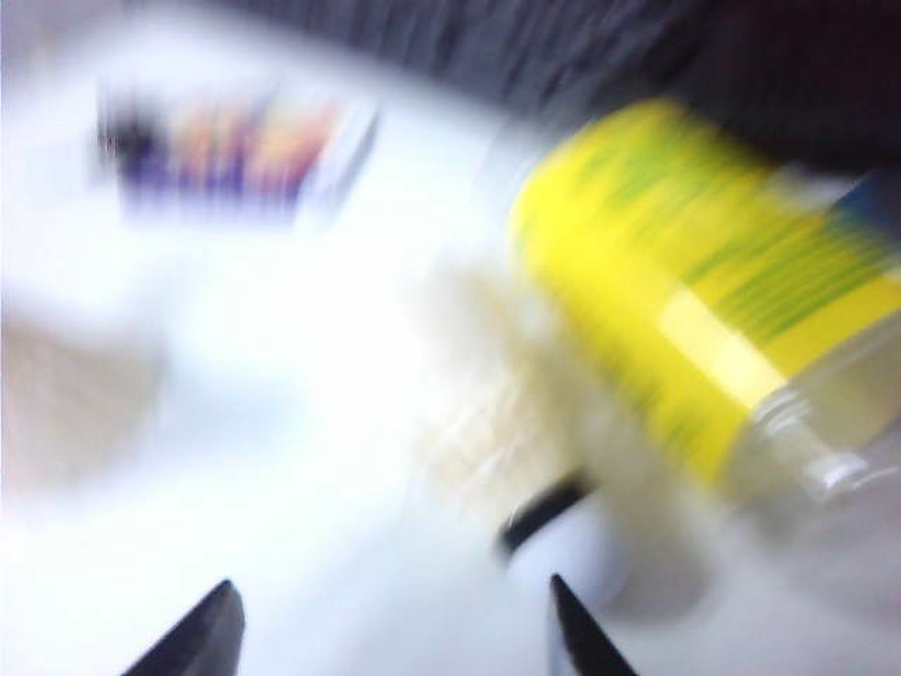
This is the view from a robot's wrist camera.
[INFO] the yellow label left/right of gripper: right
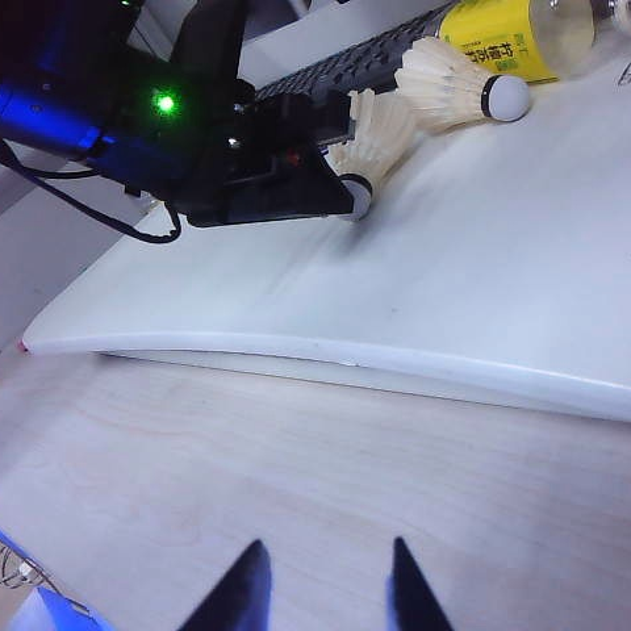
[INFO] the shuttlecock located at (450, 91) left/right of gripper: right
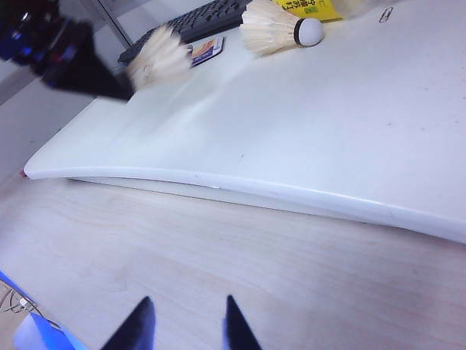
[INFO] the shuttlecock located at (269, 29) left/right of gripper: right
